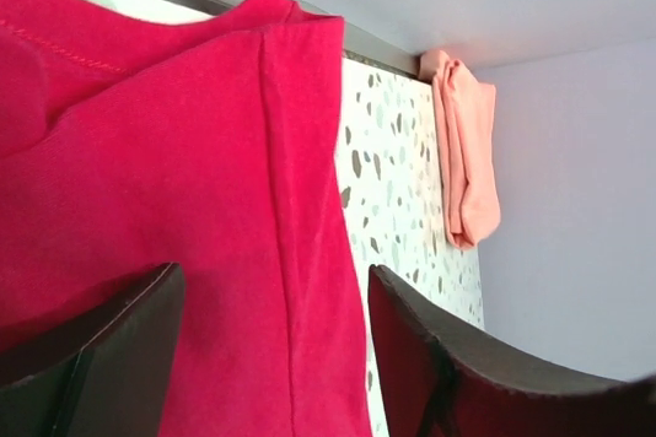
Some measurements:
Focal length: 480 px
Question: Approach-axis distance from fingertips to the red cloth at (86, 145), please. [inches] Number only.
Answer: 0.5

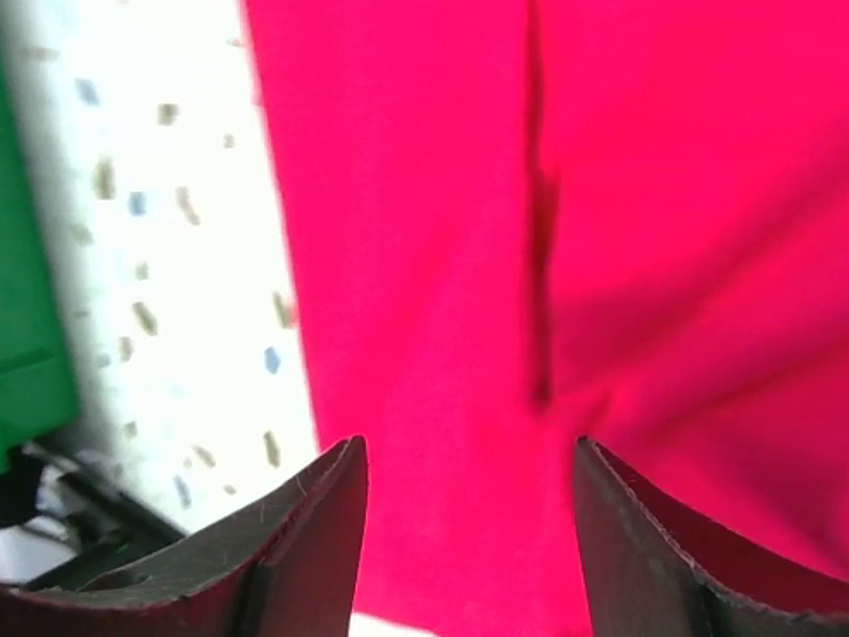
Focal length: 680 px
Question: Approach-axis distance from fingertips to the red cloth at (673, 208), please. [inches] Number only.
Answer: 1.9

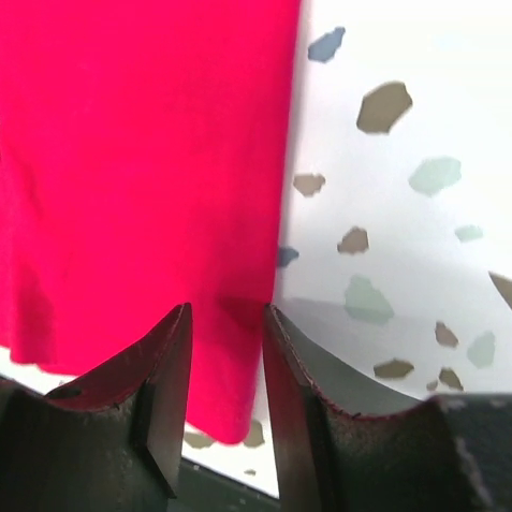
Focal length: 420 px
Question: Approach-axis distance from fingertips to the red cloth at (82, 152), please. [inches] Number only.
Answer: 2.0

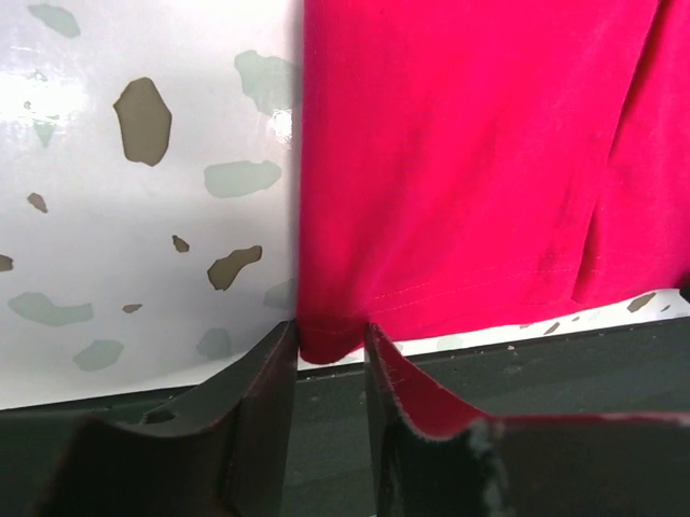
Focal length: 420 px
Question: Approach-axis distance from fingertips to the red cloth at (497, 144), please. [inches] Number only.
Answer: 1.6

